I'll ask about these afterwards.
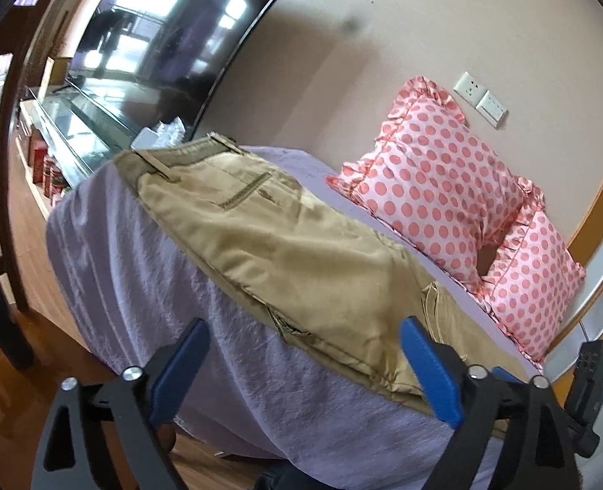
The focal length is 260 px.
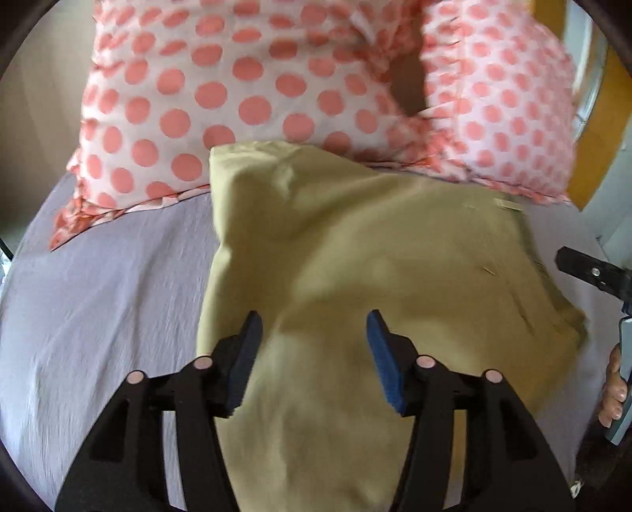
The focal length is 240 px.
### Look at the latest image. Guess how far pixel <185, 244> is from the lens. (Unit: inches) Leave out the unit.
6.9

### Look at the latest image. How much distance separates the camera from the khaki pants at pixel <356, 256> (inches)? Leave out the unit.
6.1

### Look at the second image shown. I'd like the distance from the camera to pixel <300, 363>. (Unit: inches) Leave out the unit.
4.5

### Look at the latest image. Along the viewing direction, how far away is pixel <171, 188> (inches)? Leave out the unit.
7.5

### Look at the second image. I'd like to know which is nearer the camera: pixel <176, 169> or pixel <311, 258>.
pixel <311, 258>

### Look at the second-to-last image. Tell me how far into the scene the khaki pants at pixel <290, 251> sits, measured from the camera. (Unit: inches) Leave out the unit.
6.9

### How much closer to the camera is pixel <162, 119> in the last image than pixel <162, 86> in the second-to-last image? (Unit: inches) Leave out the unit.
17.8

